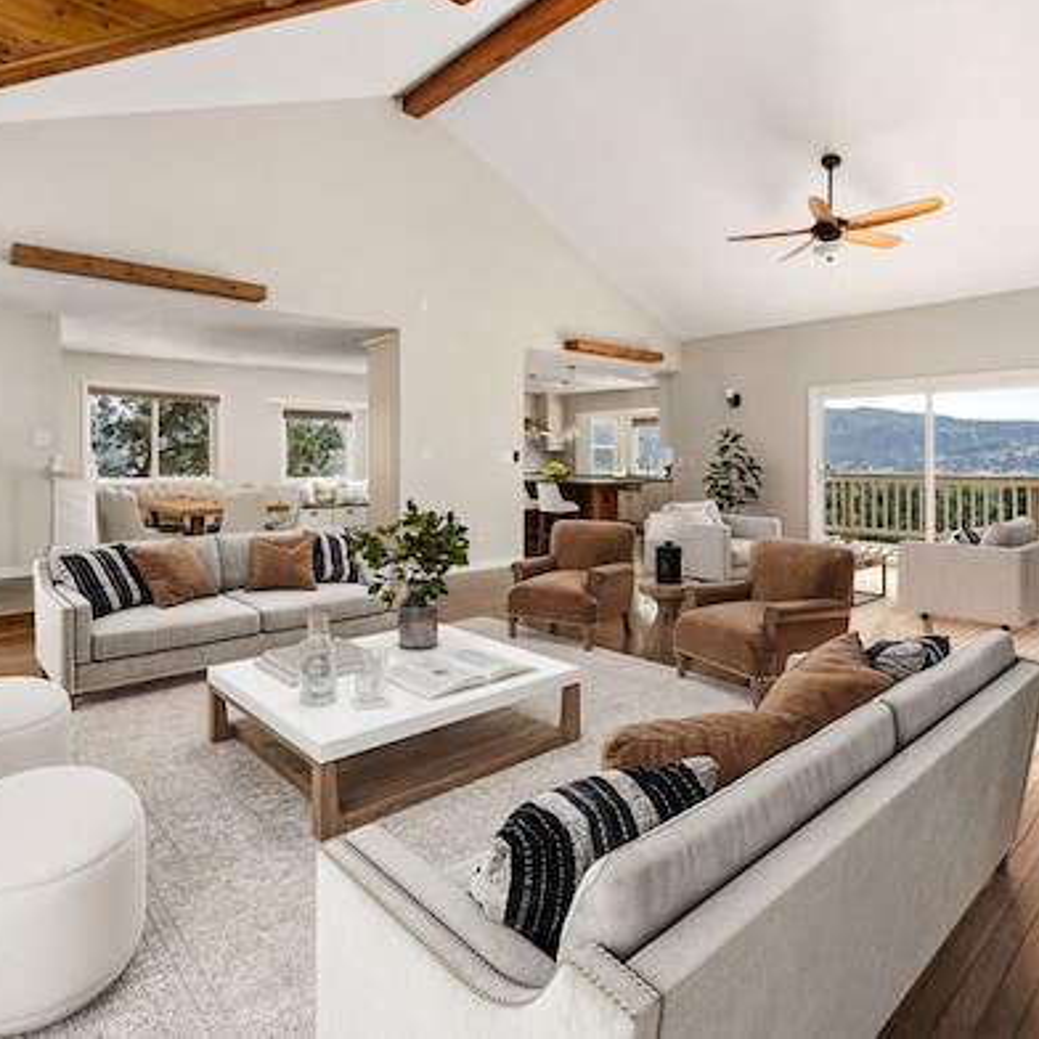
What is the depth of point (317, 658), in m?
2.66
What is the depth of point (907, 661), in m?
2.04
